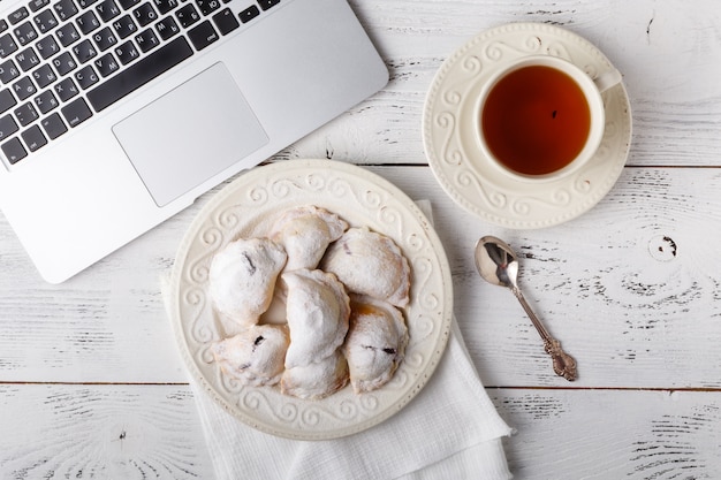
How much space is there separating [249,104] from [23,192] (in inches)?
11.2

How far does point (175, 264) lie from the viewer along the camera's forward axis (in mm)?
812

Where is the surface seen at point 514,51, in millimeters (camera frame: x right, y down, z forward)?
(182, -223, 813)

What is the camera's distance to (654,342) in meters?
0.90

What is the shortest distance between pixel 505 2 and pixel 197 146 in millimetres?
424

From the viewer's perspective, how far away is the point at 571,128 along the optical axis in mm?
772

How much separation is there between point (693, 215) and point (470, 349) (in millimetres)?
337

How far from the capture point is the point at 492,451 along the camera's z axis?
2.84 ft

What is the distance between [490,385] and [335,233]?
0.29 meters

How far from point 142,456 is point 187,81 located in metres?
0.48

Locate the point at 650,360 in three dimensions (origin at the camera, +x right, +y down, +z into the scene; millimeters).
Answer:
(379, 158, 899)

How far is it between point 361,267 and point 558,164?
25 centimetres

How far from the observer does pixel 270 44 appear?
2.68ft

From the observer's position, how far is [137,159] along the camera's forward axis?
2.68 ft

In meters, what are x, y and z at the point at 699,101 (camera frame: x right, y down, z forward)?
(0.43, -0.18, 0.88)

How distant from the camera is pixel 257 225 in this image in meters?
0.83

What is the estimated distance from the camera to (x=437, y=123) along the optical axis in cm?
80

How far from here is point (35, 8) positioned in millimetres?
797
